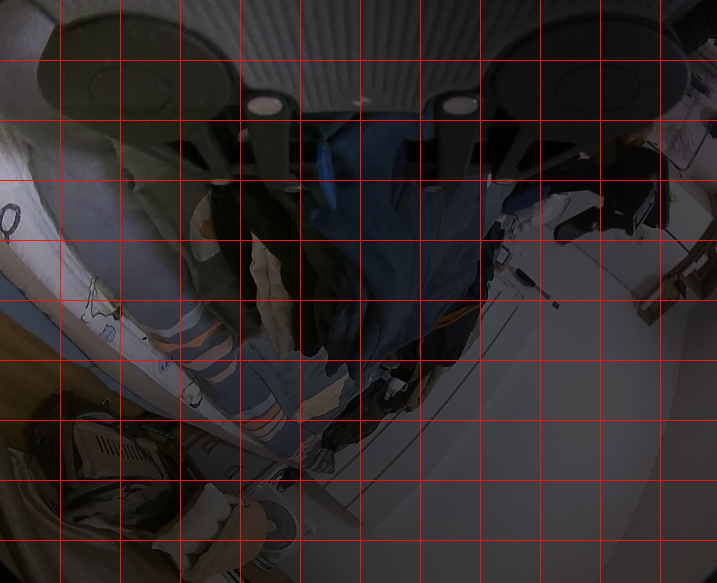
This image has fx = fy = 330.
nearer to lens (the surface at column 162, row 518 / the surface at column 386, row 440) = the surface at column 162, row 518
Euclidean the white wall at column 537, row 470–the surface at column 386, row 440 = 1.01 metres
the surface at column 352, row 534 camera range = 1.46 metres
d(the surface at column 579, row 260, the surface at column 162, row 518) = 3.42 metres
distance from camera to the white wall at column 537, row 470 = 1.63 metres
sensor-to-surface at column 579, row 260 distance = 2.60 metres
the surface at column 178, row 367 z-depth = 0.37 metres
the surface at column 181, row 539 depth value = 0.71 metres
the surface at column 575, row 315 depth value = 2.28 metres
